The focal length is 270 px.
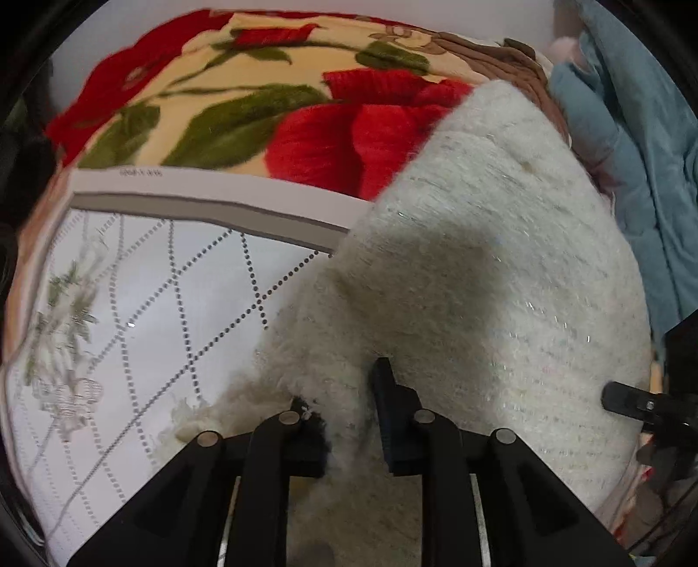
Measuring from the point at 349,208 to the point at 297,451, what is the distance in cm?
18.1

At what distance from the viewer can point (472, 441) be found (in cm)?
6.9

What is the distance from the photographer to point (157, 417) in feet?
0.467

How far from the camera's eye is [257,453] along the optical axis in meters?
0.061

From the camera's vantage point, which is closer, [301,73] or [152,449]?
[152,449]

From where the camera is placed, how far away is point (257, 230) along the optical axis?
7.73 inches

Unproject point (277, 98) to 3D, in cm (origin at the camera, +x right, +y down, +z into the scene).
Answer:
(-8.8, -23.1, 24.6)

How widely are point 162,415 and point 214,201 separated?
17.6 cm

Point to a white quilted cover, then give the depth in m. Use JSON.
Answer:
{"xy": [183, 305], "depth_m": 0.171}

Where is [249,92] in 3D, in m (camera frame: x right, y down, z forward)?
(-0.129, -0.251, 0.246)

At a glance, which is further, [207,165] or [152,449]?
[207,165]

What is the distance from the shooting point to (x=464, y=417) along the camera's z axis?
115 mm

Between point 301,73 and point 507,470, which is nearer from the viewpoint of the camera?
point 507,470

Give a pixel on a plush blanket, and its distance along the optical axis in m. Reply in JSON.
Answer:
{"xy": [261, 109], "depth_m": 0.238}

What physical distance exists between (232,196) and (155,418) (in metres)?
0.188

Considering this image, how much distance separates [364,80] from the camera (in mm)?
270

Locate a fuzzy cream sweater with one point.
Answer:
(488, 297)

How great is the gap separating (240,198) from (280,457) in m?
0.199

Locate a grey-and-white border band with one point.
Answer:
(209, 199)

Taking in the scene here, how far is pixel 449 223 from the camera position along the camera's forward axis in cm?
14.4

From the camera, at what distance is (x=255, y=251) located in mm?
191

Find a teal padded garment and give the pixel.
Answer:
[645, 165]
